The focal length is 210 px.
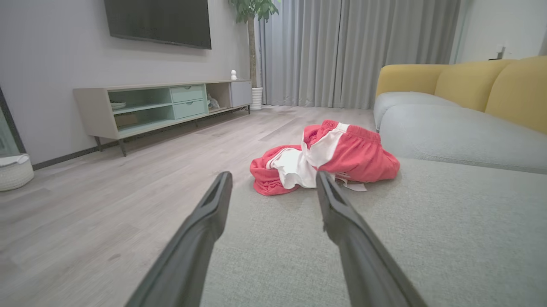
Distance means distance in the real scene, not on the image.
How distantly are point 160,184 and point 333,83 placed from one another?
329.6 cm

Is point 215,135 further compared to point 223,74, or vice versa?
point 223,74

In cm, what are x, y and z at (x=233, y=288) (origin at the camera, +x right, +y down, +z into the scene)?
(-4.0, 13.0, 21.2)

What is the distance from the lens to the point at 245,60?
3.424 meters

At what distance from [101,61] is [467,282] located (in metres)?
2.296

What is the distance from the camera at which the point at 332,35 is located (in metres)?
3.332

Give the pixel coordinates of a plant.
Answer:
(252,8)

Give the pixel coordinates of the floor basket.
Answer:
[15, 172]

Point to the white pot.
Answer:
[256, 97]

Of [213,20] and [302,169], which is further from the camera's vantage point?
[213,20]

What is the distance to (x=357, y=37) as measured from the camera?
126.59 inches

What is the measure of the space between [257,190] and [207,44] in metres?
2.692

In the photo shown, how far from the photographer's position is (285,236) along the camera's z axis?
26.3 cm

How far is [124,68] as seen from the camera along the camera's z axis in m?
1.767

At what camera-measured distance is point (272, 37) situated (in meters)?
3.690

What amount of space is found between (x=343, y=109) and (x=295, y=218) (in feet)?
11.456

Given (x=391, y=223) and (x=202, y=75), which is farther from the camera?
(x=202, y=75)

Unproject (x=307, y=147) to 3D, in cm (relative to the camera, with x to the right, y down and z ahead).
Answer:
(5.7, -2.6, 35.3)

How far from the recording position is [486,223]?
25.0cm

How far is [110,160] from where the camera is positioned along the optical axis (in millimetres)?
1502
